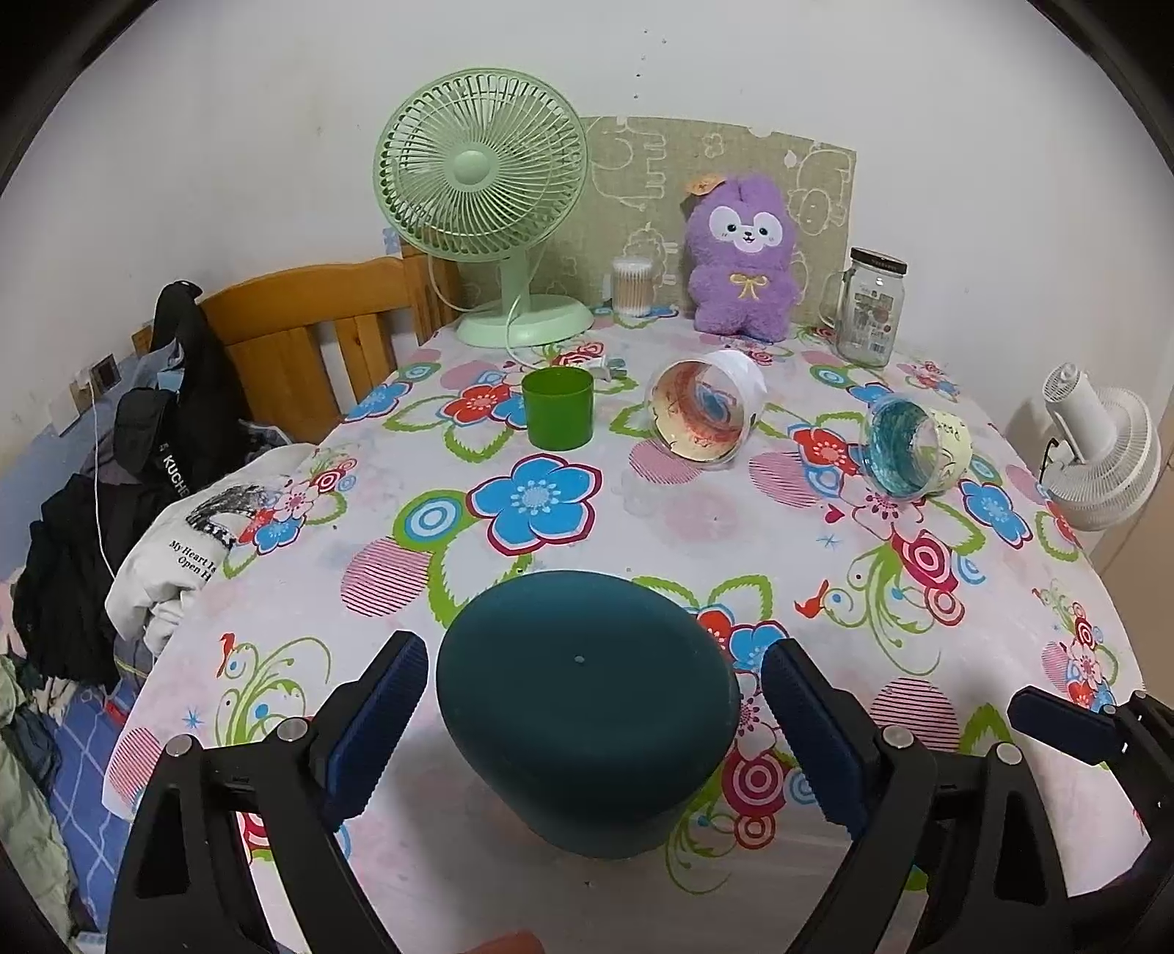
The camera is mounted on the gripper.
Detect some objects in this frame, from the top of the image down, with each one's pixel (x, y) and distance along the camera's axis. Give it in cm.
green desk fan: [477, 164]; 31.3 cm
purple plush toy: [740, 236]; 43.9 cm
cotton swab container: [632, 288]; 53.9 cm
glass mason jar: [863, 303]; 41.4 cm
wooden chair: [265, 323]; 61.3 cm
green cup: [558, 401]; 29.8 cm
white paper-wrapped cup: [702, 409]; 34.5 cm

